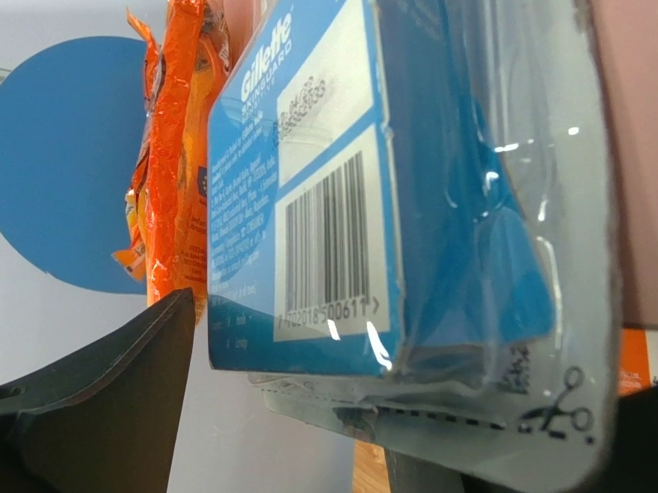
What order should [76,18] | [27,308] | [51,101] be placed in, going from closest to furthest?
1. [51,101]
2. [76,18]
3. [27,308]

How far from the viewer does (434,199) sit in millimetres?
70

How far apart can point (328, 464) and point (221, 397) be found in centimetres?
24.0

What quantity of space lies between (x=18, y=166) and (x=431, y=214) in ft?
1.12

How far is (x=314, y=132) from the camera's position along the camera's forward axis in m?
0.09

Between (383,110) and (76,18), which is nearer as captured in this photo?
(383,110)

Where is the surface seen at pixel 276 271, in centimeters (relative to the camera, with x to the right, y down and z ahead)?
(-1.1, 0.5, 9.5)

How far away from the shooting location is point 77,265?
0.33 m

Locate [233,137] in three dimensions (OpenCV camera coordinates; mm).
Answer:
(-24, -28, 121)

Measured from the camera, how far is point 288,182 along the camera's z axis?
0.09 m

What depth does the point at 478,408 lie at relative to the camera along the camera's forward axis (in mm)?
65

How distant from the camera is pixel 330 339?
7.8 cm

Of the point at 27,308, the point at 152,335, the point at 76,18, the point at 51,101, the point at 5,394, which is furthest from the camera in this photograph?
the point at 27,308

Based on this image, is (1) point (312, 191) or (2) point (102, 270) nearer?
(1) point (312, 191)

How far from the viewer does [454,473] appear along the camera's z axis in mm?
73

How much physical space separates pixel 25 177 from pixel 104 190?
0.176 feet

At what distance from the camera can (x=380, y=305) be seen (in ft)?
0.22

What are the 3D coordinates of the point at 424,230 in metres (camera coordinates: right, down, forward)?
(0.013, -0.002, 0.068)

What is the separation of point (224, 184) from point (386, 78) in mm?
65

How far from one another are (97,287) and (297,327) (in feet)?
0.97

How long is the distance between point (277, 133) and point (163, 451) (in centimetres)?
7.6

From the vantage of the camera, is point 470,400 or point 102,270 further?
point 102,270

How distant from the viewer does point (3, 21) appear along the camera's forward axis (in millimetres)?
522
